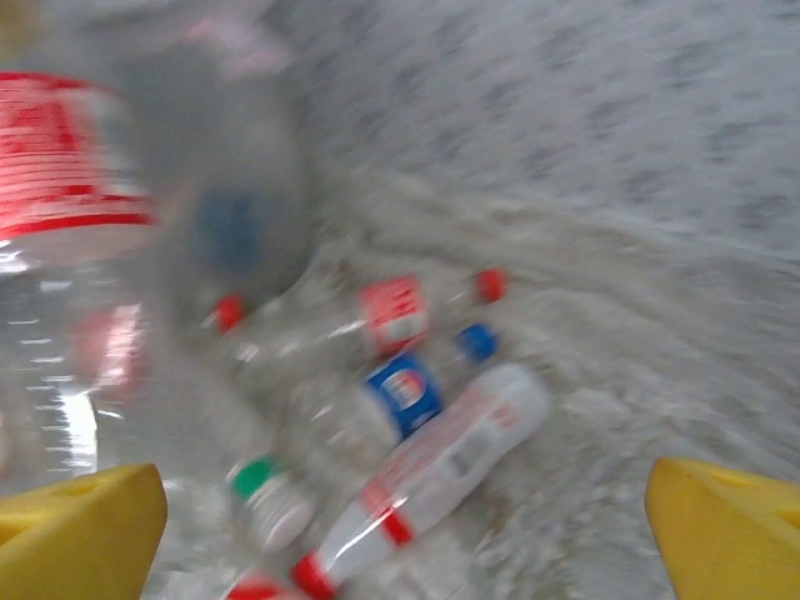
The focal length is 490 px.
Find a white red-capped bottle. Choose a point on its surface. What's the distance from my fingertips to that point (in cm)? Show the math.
Where the fingertips would meet: at (407, 485), depth ≈ 9.3 cm
White red-capped bottle: at (426, 478), depth ≈ 31.0 cm
Forward = object depth - fingertip depth = 31.0 - 9.3 = 21.7 cm
Right of the fingertips ≈ 1.5 cm
Down from the fingertips ≈ 7.7 cm
Total distance = √(forward² + right² + down²) = √(21.7² + 1.5² + 7.7²) = 23.1 cm
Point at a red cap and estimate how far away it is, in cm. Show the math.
Position in the image: (493, 280)
Opposite edges: (491, 269), (491, 301)
Apparent size = 301 - 269 = 32 px
Physical size ≈ 3.0 cm
Distance from the camera = focal length × physical size / apparent size = 490 × 3.0 / 32 = 45.9 cm
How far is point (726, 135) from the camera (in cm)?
46.4
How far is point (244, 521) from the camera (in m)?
0.348
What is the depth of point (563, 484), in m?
0.354
